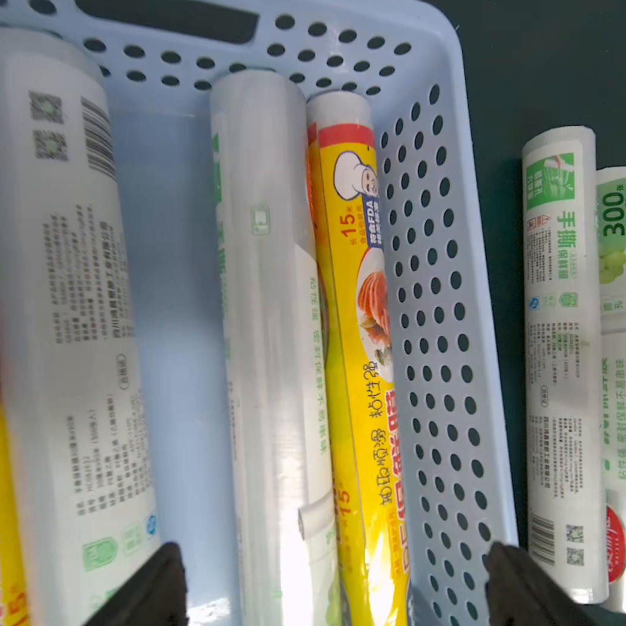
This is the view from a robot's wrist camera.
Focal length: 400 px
What is the depth gap between the gripper fingertips and the slim white cylindrical plastic-wrap roll at (558, 165), along the approach direction only in cm? Number only.
=> 23.8
What is the depth gap between the gripper fingertips and the basket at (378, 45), along the approach direction only in cm? Number only.
=> 17.1
aligned with the basket within 5 centimetres?
=> no
